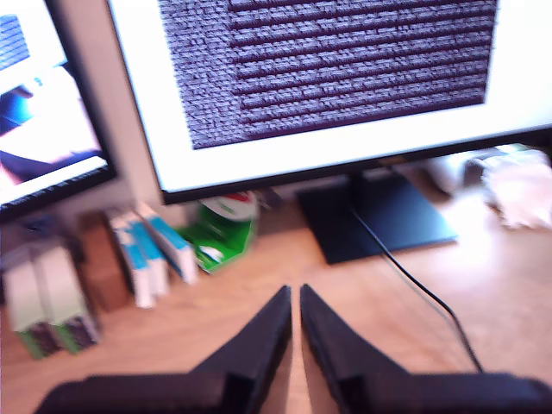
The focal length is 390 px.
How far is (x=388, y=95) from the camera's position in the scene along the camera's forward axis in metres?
0.441

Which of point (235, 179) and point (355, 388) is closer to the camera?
point (355, 388)

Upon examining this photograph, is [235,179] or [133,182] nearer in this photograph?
[235,179]

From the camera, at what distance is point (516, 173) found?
21.98 inches

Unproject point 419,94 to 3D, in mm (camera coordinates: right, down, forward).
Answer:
(153, -138, 448)

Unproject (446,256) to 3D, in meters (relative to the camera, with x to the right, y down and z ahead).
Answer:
(0.207, 0.054, 0.505)

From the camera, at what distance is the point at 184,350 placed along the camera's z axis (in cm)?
41.3

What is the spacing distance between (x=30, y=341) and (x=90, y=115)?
0.813 feet

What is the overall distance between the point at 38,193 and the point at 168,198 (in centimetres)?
13.6

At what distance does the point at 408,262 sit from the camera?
1.638 ft

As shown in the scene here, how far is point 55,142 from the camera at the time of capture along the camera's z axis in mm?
424

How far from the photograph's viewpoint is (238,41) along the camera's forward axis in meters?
0.385

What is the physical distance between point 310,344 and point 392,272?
0.406m

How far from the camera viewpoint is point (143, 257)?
0.464m

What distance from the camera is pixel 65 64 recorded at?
0.409 metres

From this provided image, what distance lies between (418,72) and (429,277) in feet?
0.788

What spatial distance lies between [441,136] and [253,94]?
23.6 centimetres

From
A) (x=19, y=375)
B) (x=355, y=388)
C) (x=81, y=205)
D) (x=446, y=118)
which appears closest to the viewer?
(x=355, y=388)

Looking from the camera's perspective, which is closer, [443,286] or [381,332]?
[381,332]

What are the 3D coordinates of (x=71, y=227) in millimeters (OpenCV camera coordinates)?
(-300, 17, 549)

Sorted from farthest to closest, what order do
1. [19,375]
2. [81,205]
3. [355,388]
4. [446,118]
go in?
1. [81,205]
2. [446,118]
3. [19,375]
4. [355,388]

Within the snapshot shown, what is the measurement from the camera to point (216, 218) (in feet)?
1.900

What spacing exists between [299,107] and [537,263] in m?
0.348
